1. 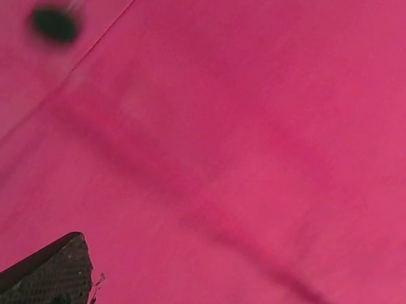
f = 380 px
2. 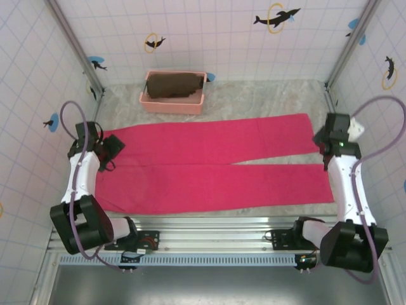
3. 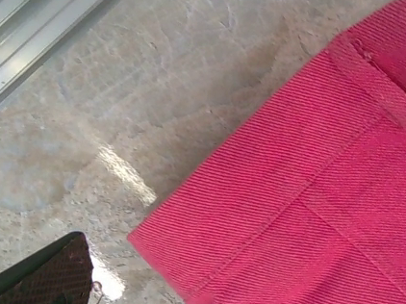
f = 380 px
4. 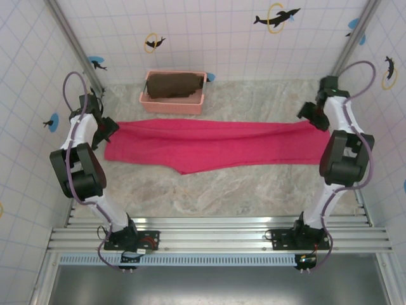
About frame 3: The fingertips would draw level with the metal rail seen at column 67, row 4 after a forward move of 0.125 m.
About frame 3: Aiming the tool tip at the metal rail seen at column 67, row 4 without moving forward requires 0.099 m to the left and 0.040 m up.
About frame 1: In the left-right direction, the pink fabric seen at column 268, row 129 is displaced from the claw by 0.004 m to the right.
